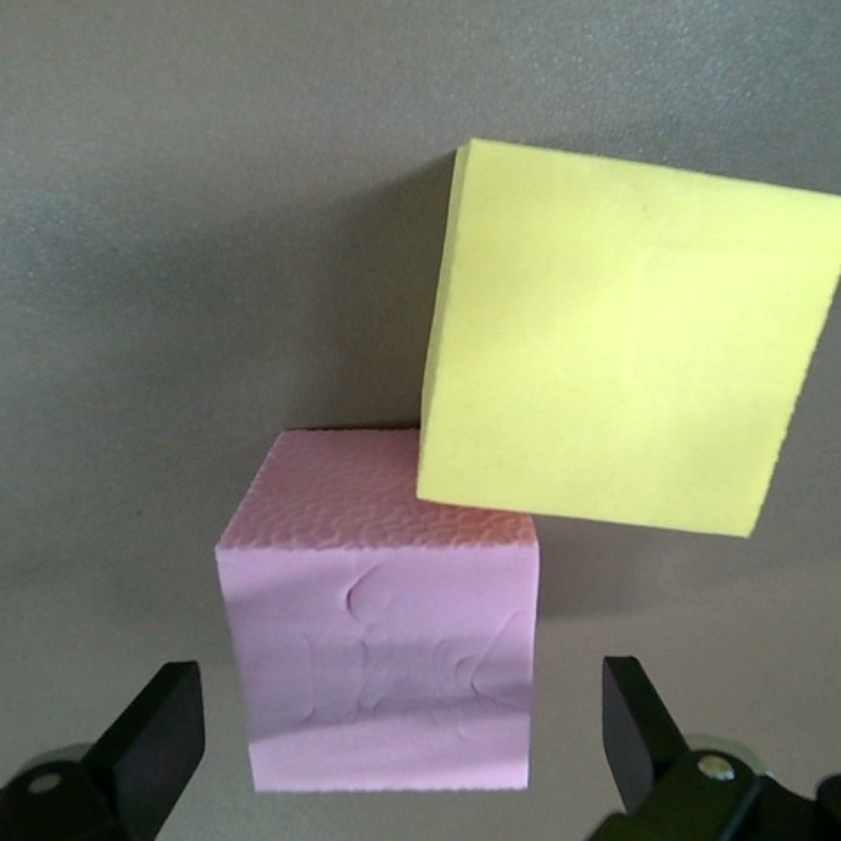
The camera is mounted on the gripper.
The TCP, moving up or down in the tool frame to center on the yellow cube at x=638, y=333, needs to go 8 cm up.
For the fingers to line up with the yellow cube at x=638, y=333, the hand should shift 4 cm to the right.
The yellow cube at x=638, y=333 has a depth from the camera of 11 cm.
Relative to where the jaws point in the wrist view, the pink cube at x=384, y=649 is 2 cm up.
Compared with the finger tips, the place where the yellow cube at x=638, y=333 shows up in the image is higher.
